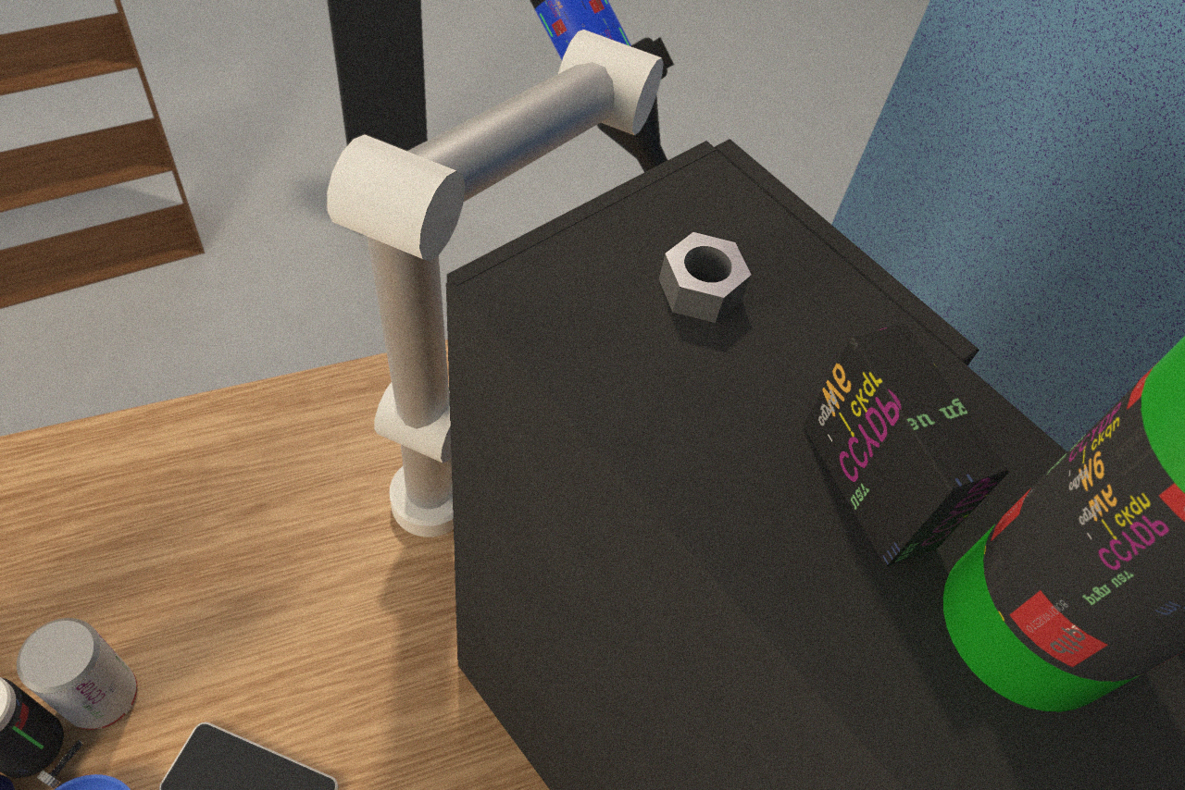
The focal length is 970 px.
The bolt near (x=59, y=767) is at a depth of 88 cm.
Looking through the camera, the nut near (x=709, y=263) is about 50 cm away.
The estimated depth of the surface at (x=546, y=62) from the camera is 281 cm.
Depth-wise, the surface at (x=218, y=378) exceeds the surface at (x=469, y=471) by 148 cm.
